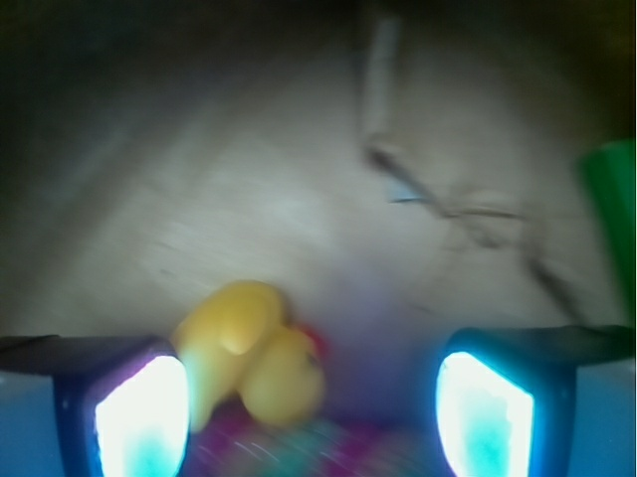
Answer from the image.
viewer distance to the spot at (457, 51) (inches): 3.6
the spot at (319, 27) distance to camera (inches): 3.6
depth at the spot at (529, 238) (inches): 3.4
